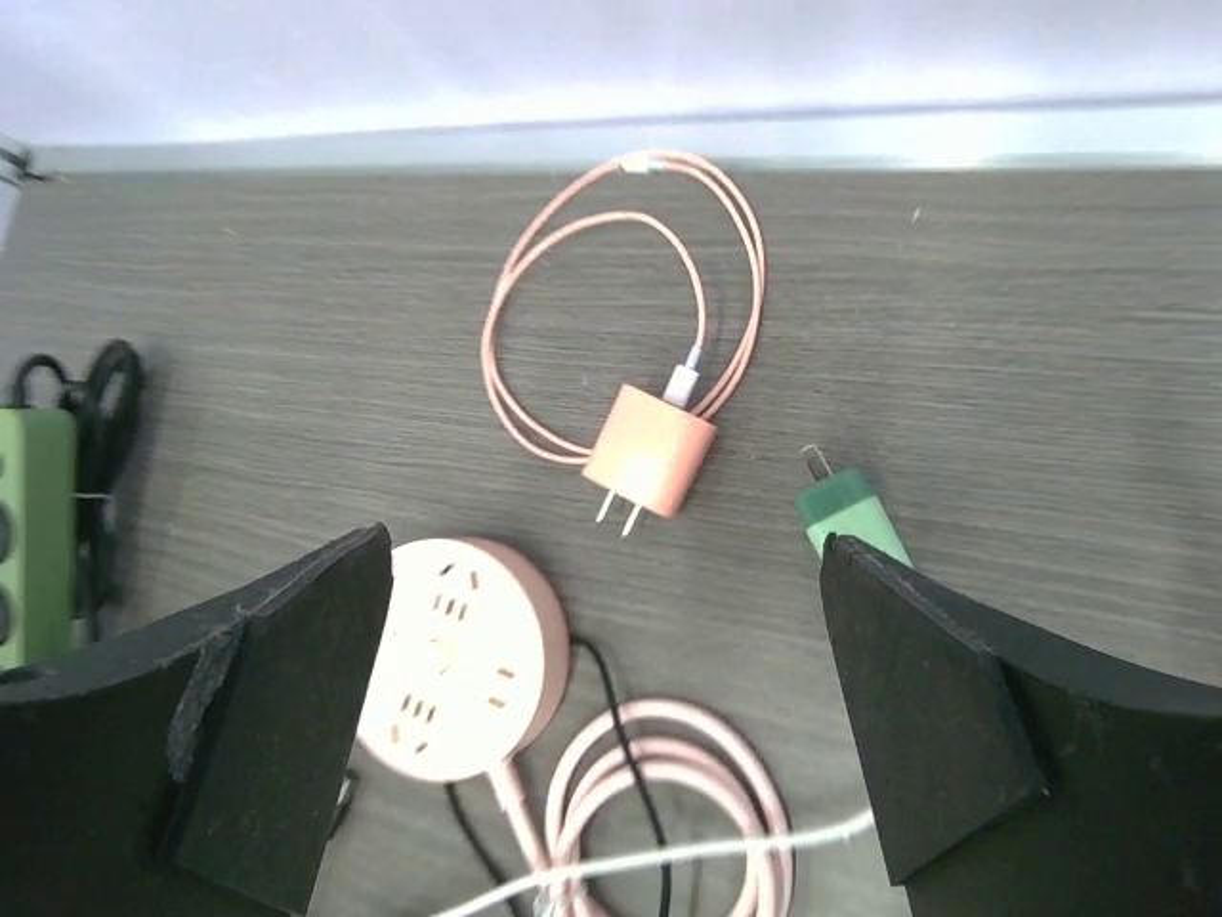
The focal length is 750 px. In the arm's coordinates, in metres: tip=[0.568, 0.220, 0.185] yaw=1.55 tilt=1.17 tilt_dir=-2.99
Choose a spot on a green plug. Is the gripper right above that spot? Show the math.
Green plug: at (837, 505)
Spot straight below the gripper: (766, 602)
Offset right in the image ≈ 0.033 m
Offset up in the image ≈ 0.030 m
Image right, in the arm's axes = (cos(yaw), sin(yaw)) = (cos(1.55), sin(1.55)) = (0.021, 1.000)
Image up, in the arm's axes = (-sin(yaw), cos(yaw)) = (-1.000, 0.021)
Move = offset right × image right + offset up × image up = 0.033 × (0.021, 1.000) + 0.030 × (-1.000, 0.021) = (-0.029, 0.034) m
Target = tip + move = (0.568, 0.220) + (-0.029, 0.034) = (0.539, 0.254) m
Distance to move = √((-0.029)² + 0.034²) = 0.045 m
Lined up (within 0.02 m)? 0.045 ≥ 0.02, so no
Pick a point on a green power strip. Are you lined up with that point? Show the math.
Green power strip: at (35, 438)
Spot straight below the gripper: (766, 602)
Offset right in the image ≈ -0.366 m
Offset up in the image ≈ 0.087 m
Image right, in the arm's axes = (cos(yaw), sin(yaw)) = (cos(1.55), sin(1.55)) = (0.021, 1.000)
Image up, in the arm's axes = (-sin(yaw), cos(yaw)) = (-1.000, 0.021)
Move = offset right × image right + offset up × image up = -0.366 × (0.021, 1.000) + 0.087 × (-1.000, 0.021) = (-0.095, -0.364) m
Target = tip + move = (0.568, 0.220) + (-0.095, -0.364) = (0.473, -0.144) m
Distance to move = √((-0.095)² + (-0.364)²) = 0.376 m
Lined up (within 0.02 m)? 0.376 ≥ 0.02, so no
